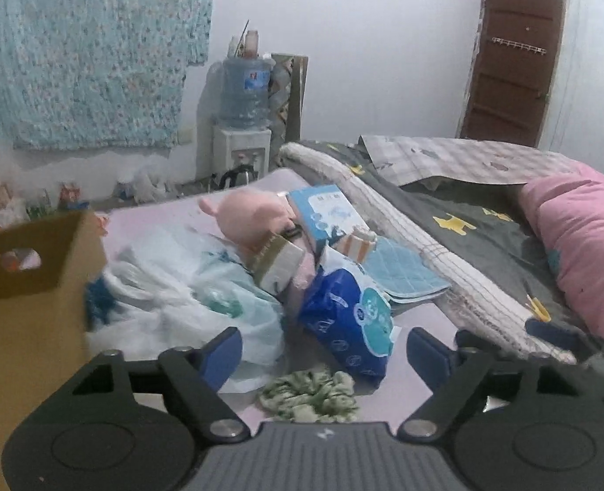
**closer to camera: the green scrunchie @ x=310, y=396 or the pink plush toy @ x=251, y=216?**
The green scrunchie.

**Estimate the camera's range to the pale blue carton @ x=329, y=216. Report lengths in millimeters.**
~422 millimeters.

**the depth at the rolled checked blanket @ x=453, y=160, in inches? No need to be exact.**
~29 inches.

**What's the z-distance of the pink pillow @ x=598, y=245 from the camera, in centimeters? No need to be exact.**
~35 centimeters.

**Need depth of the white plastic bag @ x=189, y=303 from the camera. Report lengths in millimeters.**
~284 millimeters.

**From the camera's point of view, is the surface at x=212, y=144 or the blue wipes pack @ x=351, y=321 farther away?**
The surface at x=212, y=144.

